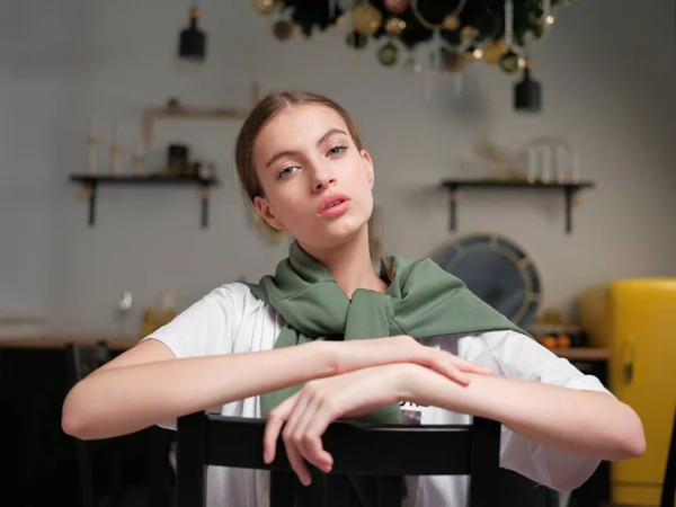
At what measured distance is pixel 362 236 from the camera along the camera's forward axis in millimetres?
1365

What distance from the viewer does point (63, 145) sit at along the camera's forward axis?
448 centimetres

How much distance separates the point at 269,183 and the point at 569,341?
308cm

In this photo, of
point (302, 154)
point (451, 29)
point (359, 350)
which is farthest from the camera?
point (451, 29)

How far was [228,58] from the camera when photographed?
450 cm

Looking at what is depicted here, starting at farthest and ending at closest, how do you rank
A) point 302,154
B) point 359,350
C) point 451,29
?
1. point 451,29
2. point 302,154
3. point 359,350

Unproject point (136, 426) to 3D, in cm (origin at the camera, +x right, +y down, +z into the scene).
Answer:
(-25, 22, 103)

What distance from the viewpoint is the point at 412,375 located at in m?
0.96

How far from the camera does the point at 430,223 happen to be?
4.41 m

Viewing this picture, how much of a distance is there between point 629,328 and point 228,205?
2.13 m

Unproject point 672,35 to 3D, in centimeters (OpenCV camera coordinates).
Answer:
(179, -117, 445)

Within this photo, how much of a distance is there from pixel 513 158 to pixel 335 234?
3.32 metres

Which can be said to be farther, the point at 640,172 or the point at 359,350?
the point at 640,172

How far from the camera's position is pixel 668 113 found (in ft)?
14.6

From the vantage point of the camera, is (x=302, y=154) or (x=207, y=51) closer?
(x=302, y=154)

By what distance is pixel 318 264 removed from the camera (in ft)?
4.41

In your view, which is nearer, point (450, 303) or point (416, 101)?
point (450, 303)

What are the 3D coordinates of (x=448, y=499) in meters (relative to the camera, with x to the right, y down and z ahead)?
(0.17, 0.37, 1.24)

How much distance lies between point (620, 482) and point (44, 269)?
307cm

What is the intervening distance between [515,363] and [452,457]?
0.46 meters

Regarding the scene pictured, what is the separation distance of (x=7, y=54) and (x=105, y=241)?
1.16 metres

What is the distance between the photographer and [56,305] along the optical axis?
4.44m

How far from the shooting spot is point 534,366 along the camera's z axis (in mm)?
1203
